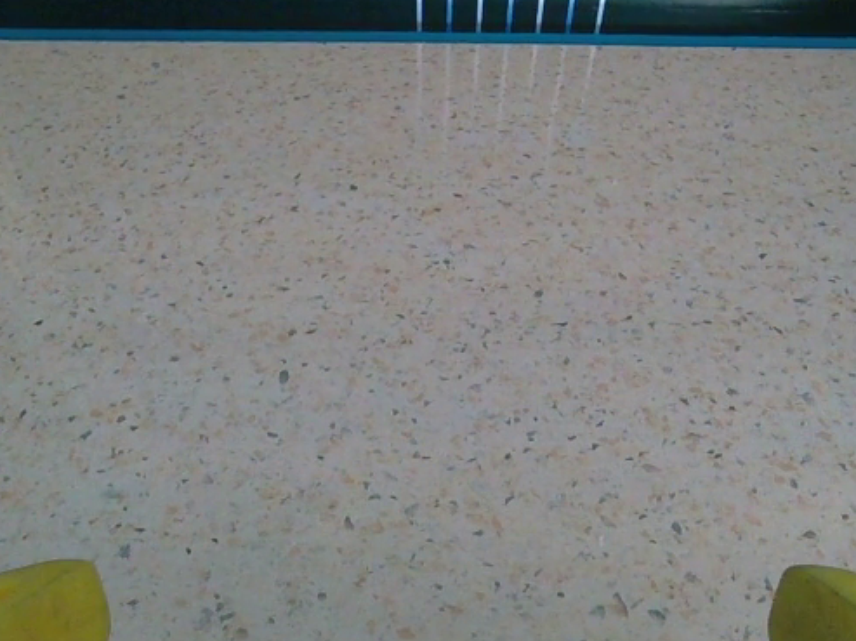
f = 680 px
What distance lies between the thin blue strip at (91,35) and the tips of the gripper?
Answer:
435 millimetres
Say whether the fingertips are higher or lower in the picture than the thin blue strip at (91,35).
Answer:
lower
